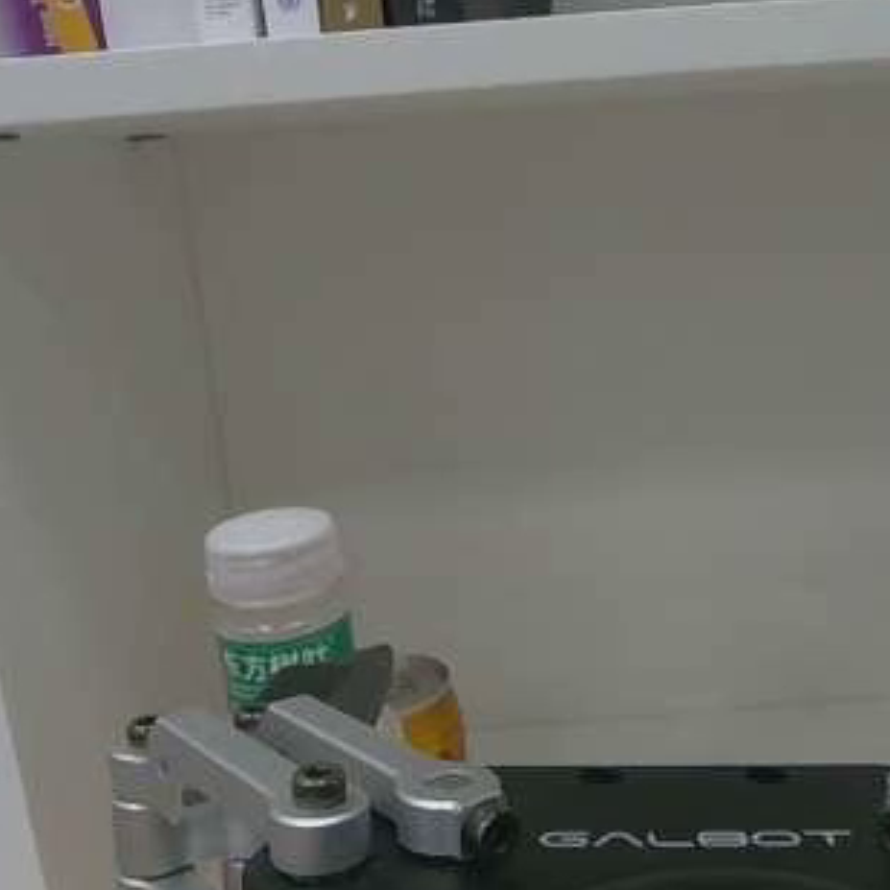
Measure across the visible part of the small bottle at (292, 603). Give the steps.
Real size ≈ 3.7 cm
Edge pixels: (215, 616), (343, 596)
Apparent size = √((343 - 215)² + (616 - 596)²) = 130 px
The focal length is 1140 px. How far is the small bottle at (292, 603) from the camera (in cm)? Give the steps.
Distance from the camera = focal length · real size / apparent size = 1140 · 3.7 / 130 = 32.4 cm
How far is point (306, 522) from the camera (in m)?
0.350
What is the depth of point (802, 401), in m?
0.583
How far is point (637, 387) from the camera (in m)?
0.580
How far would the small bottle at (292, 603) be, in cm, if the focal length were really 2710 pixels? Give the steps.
Distance from the camera = focal length · real size / apparent size = 2710 · 3.7 / 130 = 77.1 cm
